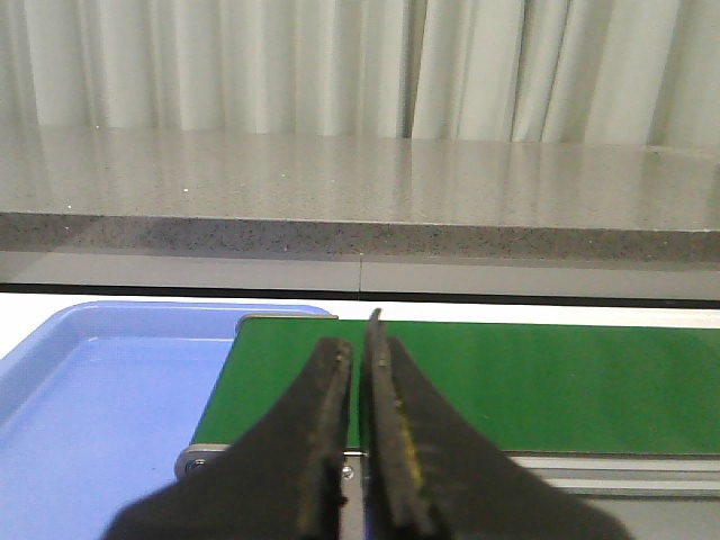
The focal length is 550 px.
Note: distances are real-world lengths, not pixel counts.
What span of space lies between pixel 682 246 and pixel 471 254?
22.5cm

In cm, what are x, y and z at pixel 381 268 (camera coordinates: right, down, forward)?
(2.4, 2.6, 62.5)

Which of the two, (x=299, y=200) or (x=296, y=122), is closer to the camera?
(x=299, y=200)

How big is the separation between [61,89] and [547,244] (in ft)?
3.029

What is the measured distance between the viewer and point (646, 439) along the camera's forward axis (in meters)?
0.317

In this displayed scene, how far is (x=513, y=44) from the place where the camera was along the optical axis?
1008 mm

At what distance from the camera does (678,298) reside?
25.00 inches

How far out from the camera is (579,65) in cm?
104.1

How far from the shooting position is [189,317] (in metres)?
0.533

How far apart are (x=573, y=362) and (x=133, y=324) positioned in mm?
395

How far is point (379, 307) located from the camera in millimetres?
590

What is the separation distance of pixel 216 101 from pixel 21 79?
35.7cm

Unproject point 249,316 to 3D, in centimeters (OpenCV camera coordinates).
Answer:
(-8.9, 5.7, 44.0)

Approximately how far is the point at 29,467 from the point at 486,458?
1.306 feet

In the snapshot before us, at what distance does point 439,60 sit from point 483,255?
535mm

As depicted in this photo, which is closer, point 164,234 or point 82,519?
point 82,519

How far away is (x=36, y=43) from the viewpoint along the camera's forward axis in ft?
3.293

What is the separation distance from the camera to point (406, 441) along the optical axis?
0.076m

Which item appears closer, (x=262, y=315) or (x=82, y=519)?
(x=82, y=519)

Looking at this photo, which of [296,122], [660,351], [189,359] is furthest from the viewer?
[296,122]

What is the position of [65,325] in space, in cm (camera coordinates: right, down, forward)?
(-26.9, 7.3, 50.6)

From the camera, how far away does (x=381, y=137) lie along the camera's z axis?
1071 millimetres

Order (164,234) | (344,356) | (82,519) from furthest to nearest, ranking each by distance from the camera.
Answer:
1. (164,234)
2. (82,519)
3. (344,356)
